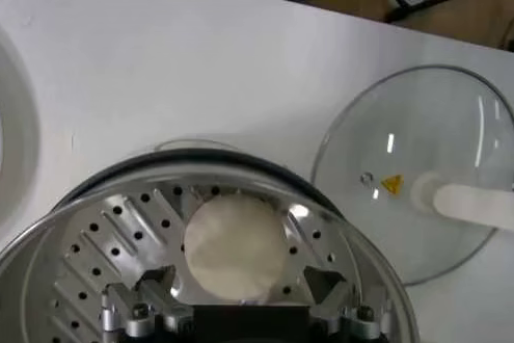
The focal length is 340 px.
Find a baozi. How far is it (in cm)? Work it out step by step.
Pixel: (237, 244)
Endpoints: (184, 247), (288, 247)
Apparent size = 288 - 184 = 104 px
Actual size: about 7.3 cm
Depth = focal length * actual size / apparent size = 340 * 7.3 / 104 = 23.9 cm
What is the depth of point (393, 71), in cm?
40.2
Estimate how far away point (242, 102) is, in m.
0.390
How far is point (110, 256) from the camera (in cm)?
26.4
